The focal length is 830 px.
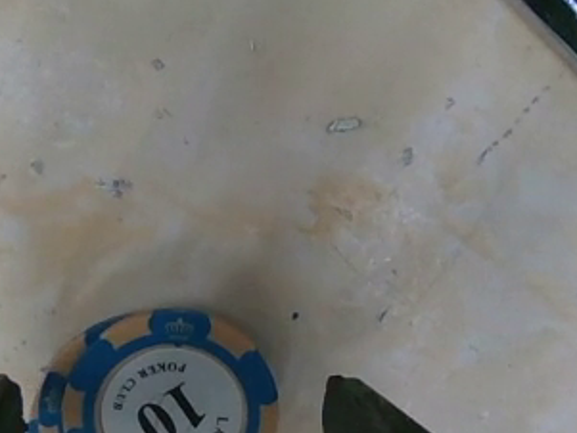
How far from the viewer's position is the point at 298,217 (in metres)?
0.155

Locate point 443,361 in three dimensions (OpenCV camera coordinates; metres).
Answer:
(0.030, 0.028, 0.165)

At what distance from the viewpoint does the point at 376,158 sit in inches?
6.11

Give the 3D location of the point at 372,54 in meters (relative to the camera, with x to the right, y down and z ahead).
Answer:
(0.014, -0.028, 0.152)

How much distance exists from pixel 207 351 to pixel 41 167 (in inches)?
1.78

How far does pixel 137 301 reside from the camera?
0.154 m

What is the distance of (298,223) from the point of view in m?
0.155

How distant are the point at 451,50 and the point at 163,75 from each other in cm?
5.1

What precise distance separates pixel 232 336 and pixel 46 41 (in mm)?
62

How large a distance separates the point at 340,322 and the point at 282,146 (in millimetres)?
36

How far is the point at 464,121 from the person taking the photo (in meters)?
0.156

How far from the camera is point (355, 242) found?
6.21 inches

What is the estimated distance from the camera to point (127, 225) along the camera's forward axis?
0.495 ft

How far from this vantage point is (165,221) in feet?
0.498

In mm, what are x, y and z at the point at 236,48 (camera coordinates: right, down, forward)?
(-10, -29, 148)

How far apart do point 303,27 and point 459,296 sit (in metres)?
0.058

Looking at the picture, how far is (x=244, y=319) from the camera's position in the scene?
157mm

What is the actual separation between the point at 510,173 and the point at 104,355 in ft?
0.270
